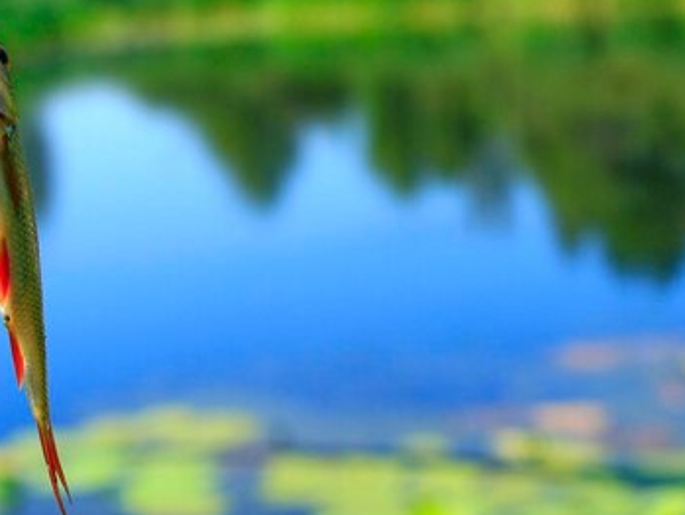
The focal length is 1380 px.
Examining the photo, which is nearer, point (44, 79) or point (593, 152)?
point (593, 152)

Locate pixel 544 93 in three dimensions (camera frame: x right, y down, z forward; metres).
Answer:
(1.68, -1.36, 11.36)

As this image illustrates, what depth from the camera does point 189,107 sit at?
1169 centimetres

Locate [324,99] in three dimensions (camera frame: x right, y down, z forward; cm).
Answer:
(-15, -138, 1210)

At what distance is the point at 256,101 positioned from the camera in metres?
12.0

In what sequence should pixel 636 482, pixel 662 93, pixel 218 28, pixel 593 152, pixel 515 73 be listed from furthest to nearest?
1. pixel 218 28
2. pixel 515 73
3. pixel 662 93
4. pixel 593 152
5. pixel 636 482

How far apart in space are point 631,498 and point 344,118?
763 centimetres

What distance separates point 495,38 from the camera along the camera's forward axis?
17.7 metres

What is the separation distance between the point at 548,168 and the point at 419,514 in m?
5.14

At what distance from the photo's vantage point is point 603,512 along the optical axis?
3.26 m

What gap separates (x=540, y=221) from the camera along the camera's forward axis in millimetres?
6889

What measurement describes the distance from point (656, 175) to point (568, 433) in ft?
13.4

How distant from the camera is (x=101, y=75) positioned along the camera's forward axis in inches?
581

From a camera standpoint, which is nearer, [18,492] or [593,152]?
[18,492]

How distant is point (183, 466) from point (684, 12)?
18479 mm

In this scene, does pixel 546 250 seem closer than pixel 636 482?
No

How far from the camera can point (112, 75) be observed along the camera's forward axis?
14.9m

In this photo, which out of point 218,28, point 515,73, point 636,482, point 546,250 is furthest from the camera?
point 218,28

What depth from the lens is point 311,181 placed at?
8.31 m

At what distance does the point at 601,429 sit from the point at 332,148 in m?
5.63

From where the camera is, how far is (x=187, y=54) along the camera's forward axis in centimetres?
1765

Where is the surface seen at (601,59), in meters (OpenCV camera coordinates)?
(2.64, -2.01, 13.91)

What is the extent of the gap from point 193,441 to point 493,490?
975 mm
